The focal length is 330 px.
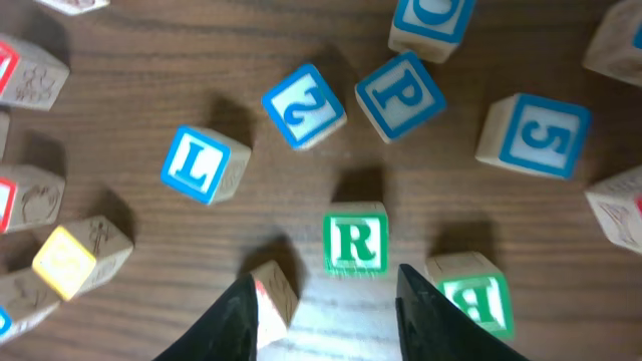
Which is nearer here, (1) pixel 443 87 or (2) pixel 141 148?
(1) pixel 443 87

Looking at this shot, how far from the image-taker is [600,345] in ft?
0.547

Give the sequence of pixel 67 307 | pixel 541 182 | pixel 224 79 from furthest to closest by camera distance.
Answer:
pixel 67 307 > pixel 224 79 > pixel 541 182

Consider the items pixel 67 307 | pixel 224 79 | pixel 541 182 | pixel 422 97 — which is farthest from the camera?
pixel 67 307

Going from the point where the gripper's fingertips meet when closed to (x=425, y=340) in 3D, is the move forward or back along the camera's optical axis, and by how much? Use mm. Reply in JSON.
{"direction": "back", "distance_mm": 23}

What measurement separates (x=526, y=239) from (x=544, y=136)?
2.38 inches

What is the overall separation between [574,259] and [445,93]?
0.354 ft

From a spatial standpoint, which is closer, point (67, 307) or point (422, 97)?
point (422, 97)

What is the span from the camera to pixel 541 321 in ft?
0.557

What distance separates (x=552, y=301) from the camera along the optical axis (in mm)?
168

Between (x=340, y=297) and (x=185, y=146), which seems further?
(x=340, y=297)

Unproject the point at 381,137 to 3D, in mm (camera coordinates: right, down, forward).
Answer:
(35, -22, 176)

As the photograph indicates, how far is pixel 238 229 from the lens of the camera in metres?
0.191

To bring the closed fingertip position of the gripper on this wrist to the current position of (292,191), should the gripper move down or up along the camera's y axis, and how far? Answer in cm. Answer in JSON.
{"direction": "up", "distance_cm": 2.8}

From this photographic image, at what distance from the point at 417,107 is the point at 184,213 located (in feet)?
0.473

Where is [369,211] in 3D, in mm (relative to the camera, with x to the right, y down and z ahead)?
(24, 15, 152)

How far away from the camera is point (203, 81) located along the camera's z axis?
0.188m

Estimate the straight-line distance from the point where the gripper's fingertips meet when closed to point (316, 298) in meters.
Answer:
0.098

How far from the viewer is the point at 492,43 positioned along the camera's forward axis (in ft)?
0.541

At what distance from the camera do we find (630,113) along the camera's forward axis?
15.8 cm

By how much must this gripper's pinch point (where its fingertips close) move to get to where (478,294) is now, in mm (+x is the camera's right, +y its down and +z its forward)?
(72, 17, 49)

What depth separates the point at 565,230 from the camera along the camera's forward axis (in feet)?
0.543

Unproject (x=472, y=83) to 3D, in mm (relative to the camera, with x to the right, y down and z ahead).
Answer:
(80, -49, 167)

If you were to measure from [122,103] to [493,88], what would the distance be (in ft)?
0.692

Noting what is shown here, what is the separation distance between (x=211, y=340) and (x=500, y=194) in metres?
0.159

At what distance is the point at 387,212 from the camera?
17.8 centimetres

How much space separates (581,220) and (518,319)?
0.061 metres
